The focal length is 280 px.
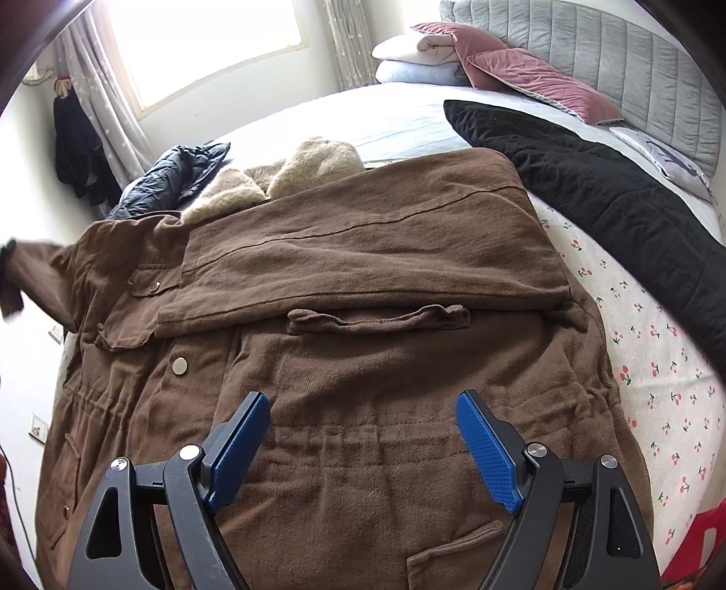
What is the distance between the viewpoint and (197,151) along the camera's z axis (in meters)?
0.647

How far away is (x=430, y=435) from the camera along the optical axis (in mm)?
141

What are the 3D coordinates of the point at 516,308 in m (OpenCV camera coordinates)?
(0.112, -0.005, 0.186)

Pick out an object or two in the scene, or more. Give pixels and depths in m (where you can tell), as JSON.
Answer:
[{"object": "black blanket", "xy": [590, 181]}, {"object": "dark puffer jacket", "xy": [181, 172], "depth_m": 0.545}, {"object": "fuzzy collar", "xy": [290, 172], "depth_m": 0.332}, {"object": "bed", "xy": [399, 118], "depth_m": 0.613}]

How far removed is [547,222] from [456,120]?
0.831 ft

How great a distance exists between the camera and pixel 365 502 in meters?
0.125

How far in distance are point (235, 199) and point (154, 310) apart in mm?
181

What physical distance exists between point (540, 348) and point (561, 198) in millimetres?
248

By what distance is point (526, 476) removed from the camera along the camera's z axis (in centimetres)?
6.1

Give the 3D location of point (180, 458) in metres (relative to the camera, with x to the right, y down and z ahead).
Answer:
(-0.055, 0.043, 0.063)

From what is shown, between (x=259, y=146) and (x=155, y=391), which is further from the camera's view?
(x=259, y=146)

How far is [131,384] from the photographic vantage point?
203 millimetres

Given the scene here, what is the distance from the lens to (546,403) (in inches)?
5.23

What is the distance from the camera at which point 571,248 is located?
25.0cm

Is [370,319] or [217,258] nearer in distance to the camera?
[370,319]

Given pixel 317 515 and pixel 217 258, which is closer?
pixel 317 515

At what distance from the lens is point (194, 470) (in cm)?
6.1

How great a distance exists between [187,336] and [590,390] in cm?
32.3
